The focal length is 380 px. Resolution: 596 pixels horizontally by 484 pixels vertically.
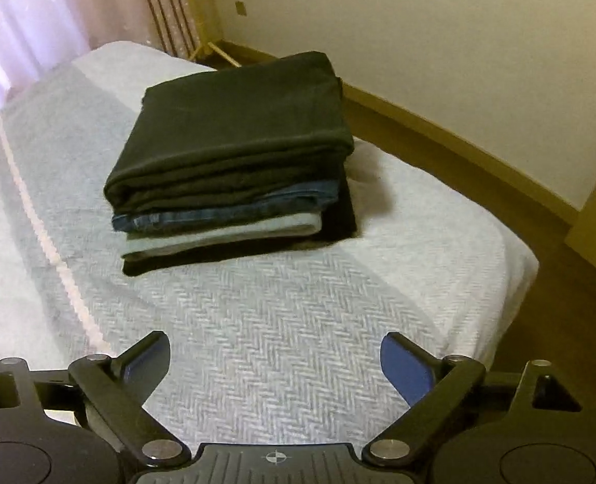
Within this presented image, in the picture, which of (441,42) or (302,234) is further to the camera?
(441,42)

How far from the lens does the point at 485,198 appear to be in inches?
51.11

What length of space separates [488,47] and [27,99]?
4.933 feet

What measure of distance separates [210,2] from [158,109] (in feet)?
6.100

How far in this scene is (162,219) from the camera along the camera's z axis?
0.459 metres

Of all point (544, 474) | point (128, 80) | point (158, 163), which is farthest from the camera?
point (128, 80)

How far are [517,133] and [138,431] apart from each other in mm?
1450

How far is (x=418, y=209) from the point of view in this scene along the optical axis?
1.838 feet

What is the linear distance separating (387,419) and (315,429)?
8.2 cm

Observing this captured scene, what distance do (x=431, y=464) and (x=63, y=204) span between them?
762 millimetres

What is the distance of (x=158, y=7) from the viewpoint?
1642 millimetres

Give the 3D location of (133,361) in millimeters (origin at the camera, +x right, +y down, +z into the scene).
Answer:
(-44, 32, 94)

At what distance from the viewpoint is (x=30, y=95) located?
96.0 cm

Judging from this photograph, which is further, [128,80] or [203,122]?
[128,80]

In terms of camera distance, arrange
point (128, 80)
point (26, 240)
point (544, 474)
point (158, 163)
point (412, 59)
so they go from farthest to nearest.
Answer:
1. point (412, 59)
2. point (128, 80)
3. point (26, 240)
4. point (158, 163)
5. point (544, 474)

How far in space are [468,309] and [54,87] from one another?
4.009 feet

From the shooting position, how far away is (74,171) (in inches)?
27.47

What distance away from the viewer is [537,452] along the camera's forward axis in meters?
0.051

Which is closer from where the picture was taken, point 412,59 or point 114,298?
point 114,298

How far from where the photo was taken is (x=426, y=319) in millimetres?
463

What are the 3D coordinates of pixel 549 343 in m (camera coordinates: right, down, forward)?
(0.767, 0.305, 0.963)

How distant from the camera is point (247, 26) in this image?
187.3cm

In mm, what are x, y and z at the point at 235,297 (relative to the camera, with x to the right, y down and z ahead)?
(-83, 74, 507)
